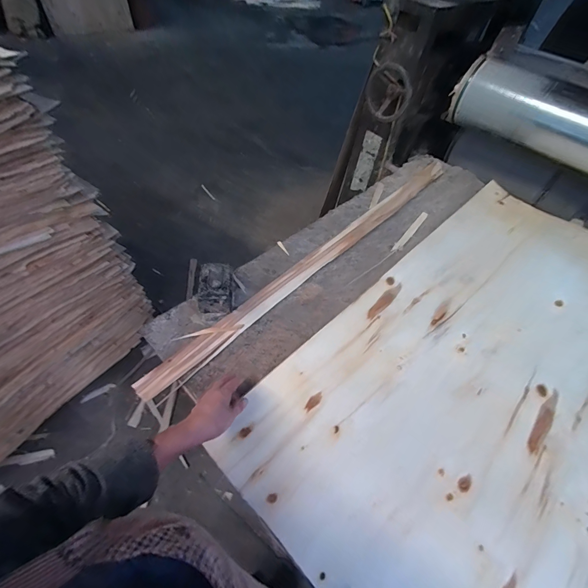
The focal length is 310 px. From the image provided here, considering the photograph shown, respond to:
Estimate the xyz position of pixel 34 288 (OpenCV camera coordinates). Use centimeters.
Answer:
(-75.5, -1.6, 91.2)

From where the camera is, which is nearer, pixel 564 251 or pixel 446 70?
pixel 564 251

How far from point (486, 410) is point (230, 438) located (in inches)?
19.66

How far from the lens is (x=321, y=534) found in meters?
0.484

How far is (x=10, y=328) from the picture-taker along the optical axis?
2.985ft

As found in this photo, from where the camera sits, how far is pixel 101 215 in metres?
1.006

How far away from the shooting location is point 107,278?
1.097 m

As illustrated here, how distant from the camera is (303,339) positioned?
2.320ft

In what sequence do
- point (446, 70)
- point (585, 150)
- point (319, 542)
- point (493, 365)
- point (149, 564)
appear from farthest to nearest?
point (446, 70)
point (585, 150)
point (493, 365)
point (319, 542)
point (149, 564)

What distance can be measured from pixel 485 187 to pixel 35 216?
4.479 feet

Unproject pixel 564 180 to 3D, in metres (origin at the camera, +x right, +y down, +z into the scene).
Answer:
(0.936, -0.394, 1.088)

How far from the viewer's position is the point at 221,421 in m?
0.487

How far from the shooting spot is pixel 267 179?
236.7 cm

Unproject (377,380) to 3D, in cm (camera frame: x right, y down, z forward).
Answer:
(17.2, 17.8, 64.5)

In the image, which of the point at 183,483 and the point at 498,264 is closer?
the point at 498,264

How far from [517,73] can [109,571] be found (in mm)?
1403

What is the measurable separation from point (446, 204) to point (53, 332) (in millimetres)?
1358

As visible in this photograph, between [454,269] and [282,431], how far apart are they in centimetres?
61.7

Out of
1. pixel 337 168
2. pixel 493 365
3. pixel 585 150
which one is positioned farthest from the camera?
pixel 337 168

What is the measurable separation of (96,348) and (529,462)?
135.4 cm

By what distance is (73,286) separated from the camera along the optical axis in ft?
3.306

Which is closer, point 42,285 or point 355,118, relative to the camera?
point 42,285

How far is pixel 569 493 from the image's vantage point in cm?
55.0
